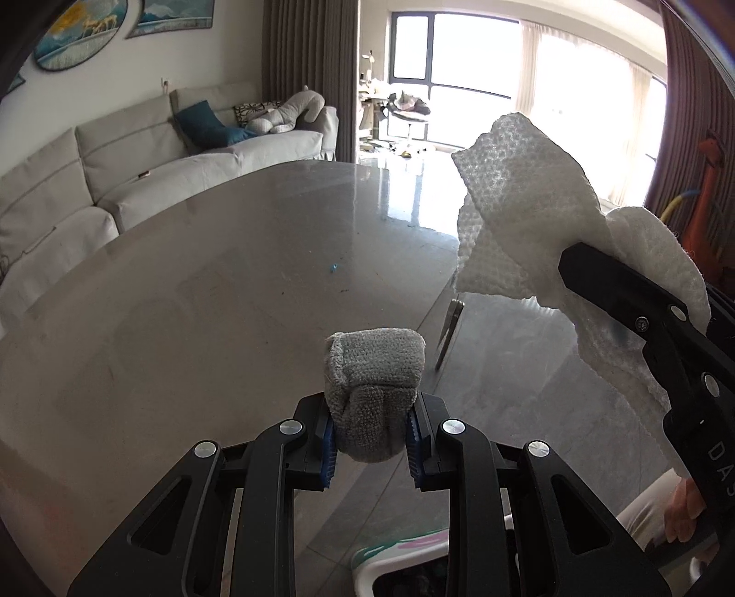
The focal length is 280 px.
Operator: In this image, is the table near x=184, y=299 over 40cm away from the camera? Return a boolean.
Robot: false
Operator: Where in the image do you see a rolled grey cloth, and how far from the camera (in centimeters)?
Robot: x=375, y=391, 8.4cm
